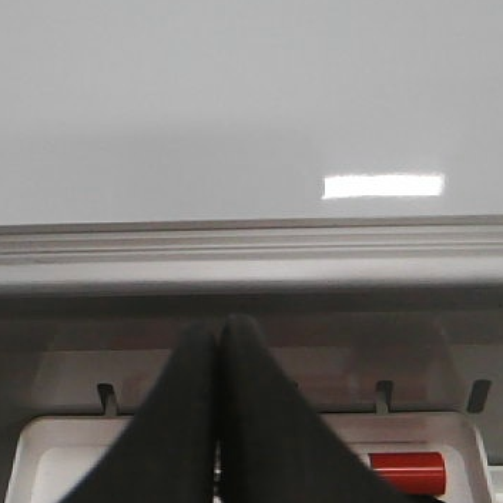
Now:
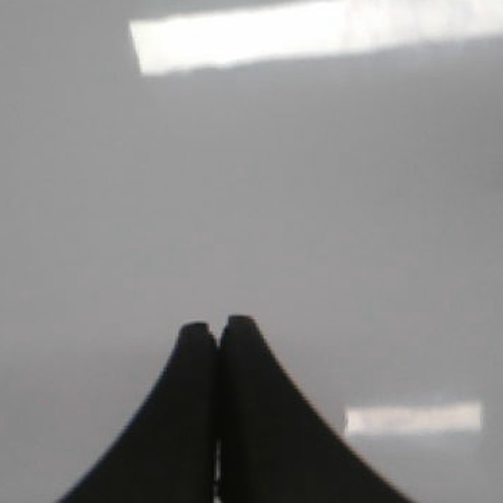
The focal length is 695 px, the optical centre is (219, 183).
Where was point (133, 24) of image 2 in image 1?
out of view
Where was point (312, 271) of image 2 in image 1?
out of view
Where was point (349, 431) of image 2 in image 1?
[329, 110]
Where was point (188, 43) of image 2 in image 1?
out of view
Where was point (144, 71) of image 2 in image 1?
out of view
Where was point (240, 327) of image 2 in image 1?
on the gripper
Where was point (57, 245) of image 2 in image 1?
out of view
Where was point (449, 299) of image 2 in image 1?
out of view
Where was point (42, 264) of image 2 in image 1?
out of view
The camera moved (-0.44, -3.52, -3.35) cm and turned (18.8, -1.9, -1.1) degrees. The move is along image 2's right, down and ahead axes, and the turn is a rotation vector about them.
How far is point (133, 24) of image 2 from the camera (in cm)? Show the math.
In image 1: out of view, so can't triangulate
Depth by eye ≈ 27.6 cm
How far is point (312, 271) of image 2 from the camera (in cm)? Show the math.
In image 1: out of view, so can't triangulate
Depth by eye ≈ 24.0 cm
